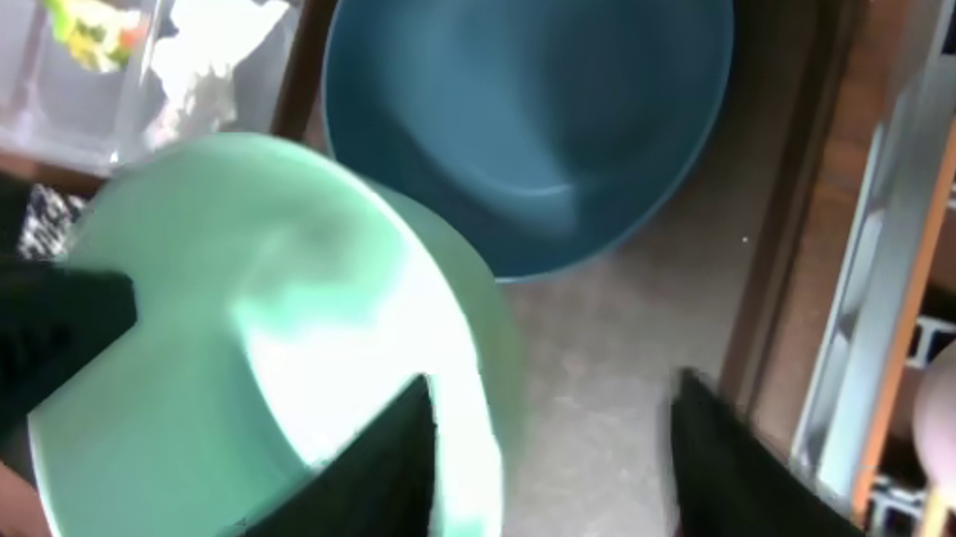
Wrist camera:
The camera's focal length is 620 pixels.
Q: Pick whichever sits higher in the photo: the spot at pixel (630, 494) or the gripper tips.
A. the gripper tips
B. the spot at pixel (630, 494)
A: A
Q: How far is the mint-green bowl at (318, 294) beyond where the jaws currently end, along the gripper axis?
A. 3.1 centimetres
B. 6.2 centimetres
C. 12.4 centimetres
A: B
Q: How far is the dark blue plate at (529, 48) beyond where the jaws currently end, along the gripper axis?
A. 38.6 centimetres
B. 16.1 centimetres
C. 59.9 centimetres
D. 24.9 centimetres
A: D
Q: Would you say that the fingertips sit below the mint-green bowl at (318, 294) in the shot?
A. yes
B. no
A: A
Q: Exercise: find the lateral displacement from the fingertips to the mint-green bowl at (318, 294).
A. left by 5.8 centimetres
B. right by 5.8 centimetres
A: A
